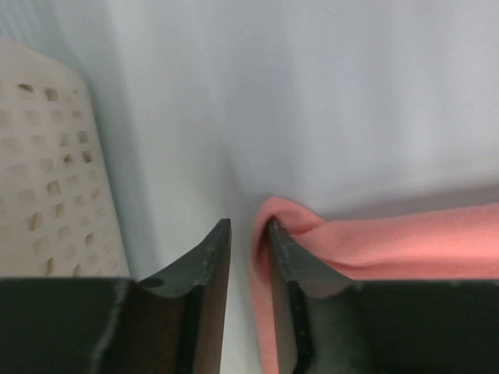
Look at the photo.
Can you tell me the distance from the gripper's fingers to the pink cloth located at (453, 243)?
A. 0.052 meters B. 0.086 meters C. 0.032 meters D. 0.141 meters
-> B.
